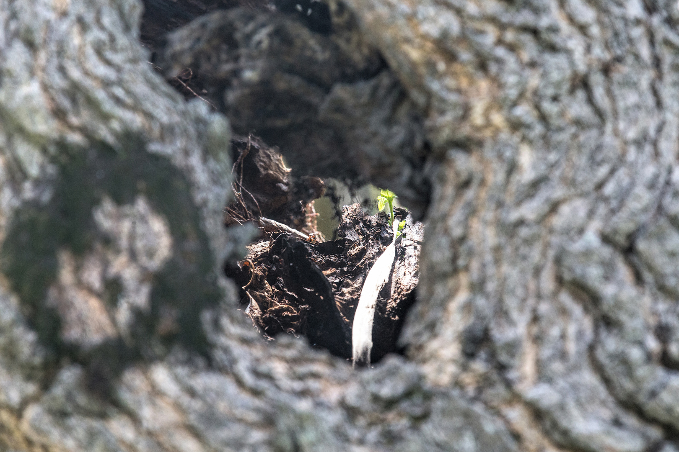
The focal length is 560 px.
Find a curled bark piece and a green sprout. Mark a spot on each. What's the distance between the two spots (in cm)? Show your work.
Curled bark piece: pixel (370, 302), depth: about 33.4 cm
Green sprout: pixel (389, 201), depth: about 41.7 cm
Gap in the image plane: about 6.7 cm
Depth gap = 41.7 - 33.4 = 8.3 cm
Distance = sqrt(gap in the image plane^2 + depth gap^2) = sqrt(6.7^2 + 8.3^2) = 10.7 cm
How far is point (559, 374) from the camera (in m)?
0.183
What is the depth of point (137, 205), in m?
0.187
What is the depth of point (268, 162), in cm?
38.1
